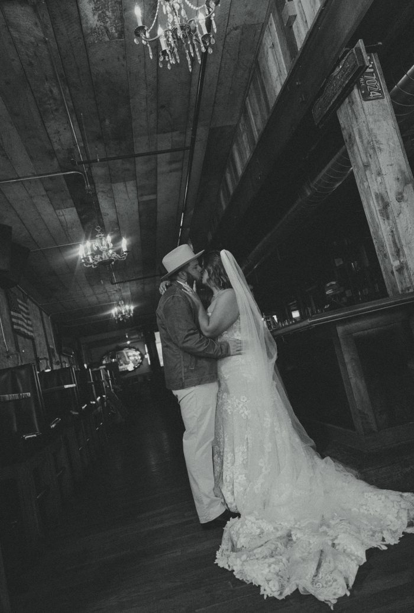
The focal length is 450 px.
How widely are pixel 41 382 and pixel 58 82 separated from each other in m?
3.51

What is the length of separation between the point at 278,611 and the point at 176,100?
413 cm

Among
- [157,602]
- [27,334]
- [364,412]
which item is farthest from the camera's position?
[27,334]

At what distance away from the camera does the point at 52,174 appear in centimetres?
481

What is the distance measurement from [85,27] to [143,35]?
3.66 ft

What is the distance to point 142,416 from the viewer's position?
1131 centimetres

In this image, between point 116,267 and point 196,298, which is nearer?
point 196,298

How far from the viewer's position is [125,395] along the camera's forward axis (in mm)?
16469

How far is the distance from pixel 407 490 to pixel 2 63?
13.2 ft

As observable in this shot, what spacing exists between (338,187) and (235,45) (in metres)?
1.77

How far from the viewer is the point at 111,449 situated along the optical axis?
6680 mm

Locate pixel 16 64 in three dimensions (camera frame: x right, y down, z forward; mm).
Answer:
(-1482, -1881, 3510)

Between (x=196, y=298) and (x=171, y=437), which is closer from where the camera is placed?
(x=196, y=298)

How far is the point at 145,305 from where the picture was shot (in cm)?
1523

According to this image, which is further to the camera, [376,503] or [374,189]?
[374,189]

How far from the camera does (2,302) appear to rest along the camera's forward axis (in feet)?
23.2

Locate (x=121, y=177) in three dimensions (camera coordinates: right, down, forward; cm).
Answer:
(-106, -159, 557)

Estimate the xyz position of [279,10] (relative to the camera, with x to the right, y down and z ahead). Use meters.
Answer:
(0.55, -2.23, 3.40)

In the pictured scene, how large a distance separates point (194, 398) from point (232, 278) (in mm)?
784

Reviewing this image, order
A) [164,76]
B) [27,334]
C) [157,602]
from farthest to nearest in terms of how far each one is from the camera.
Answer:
1. [27,334]
2. [164,76]
3. [157,602]

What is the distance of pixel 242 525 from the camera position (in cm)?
228

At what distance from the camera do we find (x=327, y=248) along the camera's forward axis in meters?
7.36

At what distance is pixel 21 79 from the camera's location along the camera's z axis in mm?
3645
